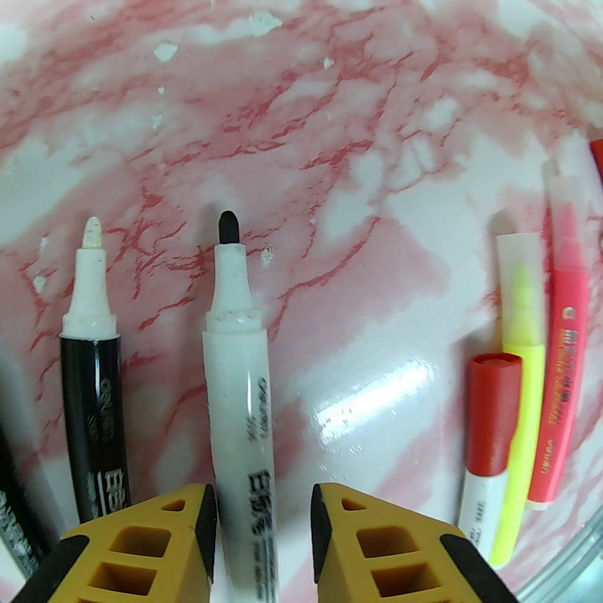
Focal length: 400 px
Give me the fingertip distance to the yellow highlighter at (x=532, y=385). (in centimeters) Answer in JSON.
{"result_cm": 9.5}
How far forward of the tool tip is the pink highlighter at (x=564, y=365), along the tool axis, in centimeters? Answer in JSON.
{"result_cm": 2.3}
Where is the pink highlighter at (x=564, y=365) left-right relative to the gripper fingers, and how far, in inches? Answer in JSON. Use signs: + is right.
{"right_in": 4.6}
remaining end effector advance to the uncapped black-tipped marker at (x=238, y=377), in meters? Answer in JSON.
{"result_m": 0.007}
